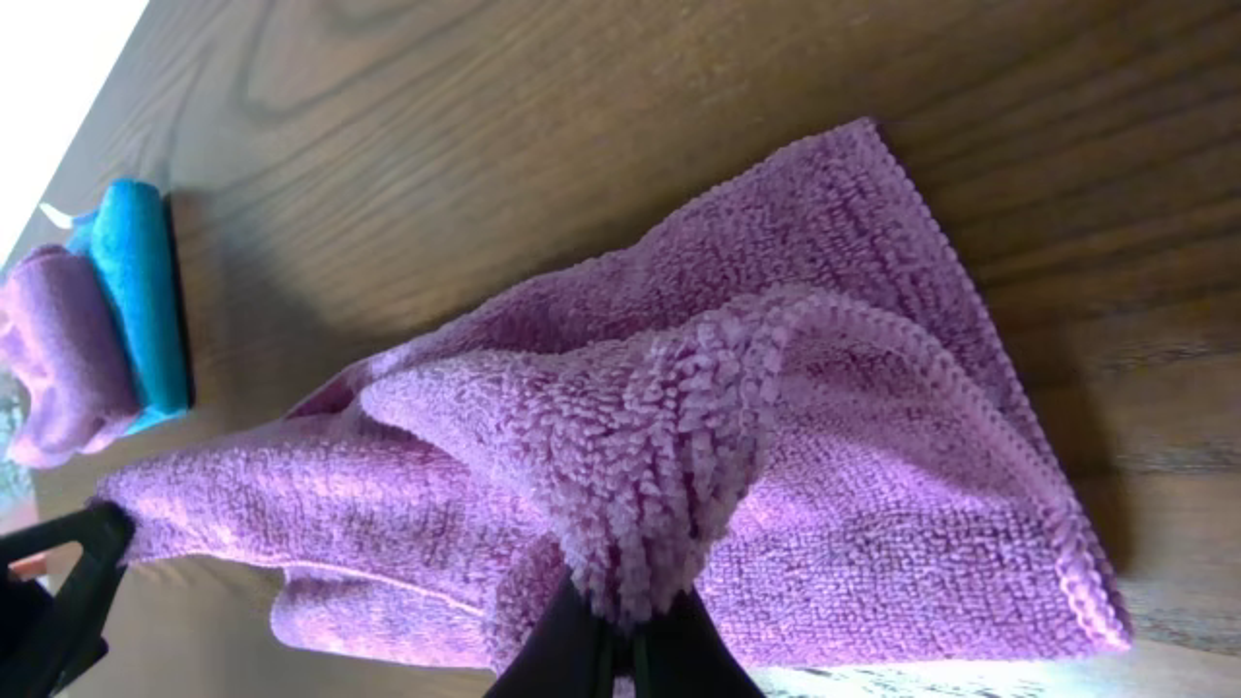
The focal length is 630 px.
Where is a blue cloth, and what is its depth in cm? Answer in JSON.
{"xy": [123, 235], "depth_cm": 35.9}
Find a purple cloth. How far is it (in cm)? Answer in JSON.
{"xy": [722, 415], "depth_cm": 8.4}
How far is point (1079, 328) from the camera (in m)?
0.108
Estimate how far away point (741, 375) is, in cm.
8.7
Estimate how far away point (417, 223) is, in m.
0.223
